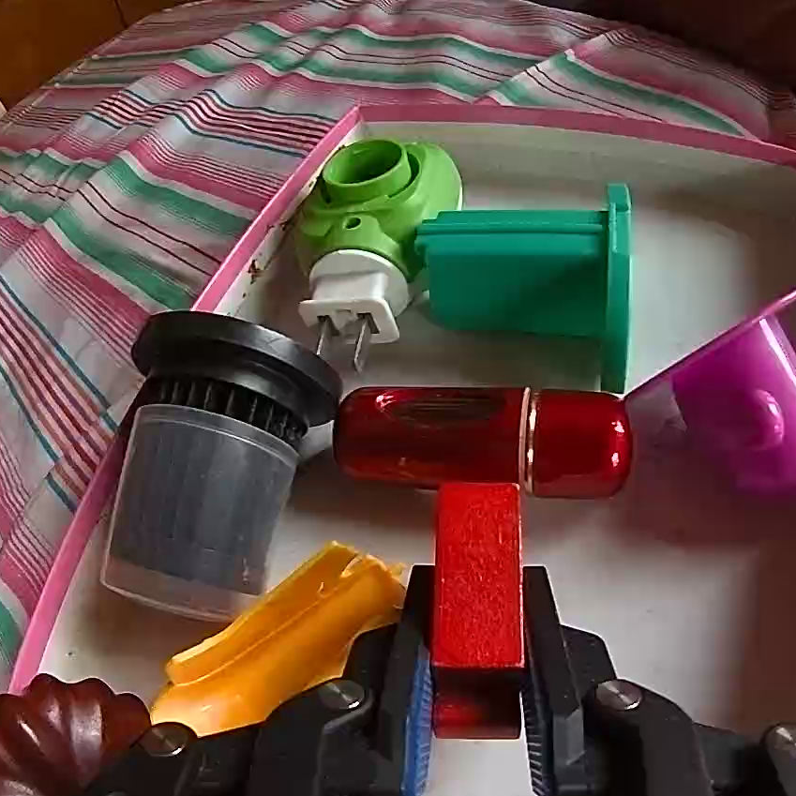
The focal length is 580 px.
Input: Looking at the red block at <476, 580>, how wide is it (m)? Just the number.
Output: 0.015
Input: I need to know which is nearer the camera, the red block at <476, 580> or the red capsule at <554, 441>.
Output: red block
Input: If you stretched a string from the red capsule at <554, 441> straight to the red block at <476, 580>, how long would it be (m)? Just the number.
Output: 0.042
